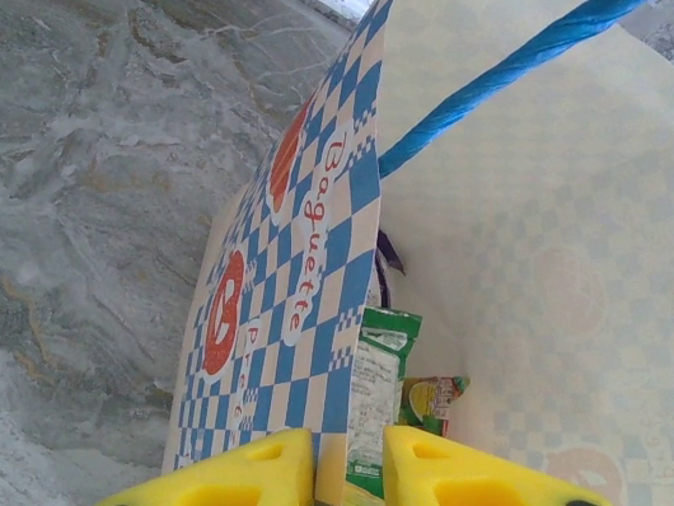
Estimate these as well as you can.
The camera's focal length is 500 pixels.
* **sensor-to-spot at pixel column 368, row 310 distance:** 29.5 cm
* **depth offset the spot at pixel column 612, row 201 relative to the spot at pixel column 667, row 118:** 4.3 cm
* **depth of the spot at pixel column 354, row 84:** 12.6 cm
* **the spot at pixel column 421, row 270 observed depth:** 39.6 cm
* **sensor-to-spot at pixel column 664, row 504 distance:** 23.9 cm
* **the spot at pixel column 42, row 504 depth value:** 27.9 cm
